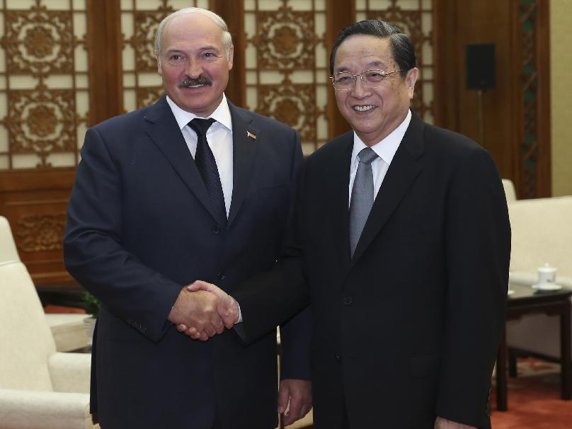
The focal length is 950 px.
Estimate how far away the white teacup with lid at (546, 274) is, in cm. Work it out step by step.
Edge pixels: (547, 263), (547, 286)
Actual span ≈ 11.0 cm
Span in the image = 286 - 263 = 23 px
Depth = focal length × actual span / span in the image = 950 × 11.0 / 23 = 454.3 cm
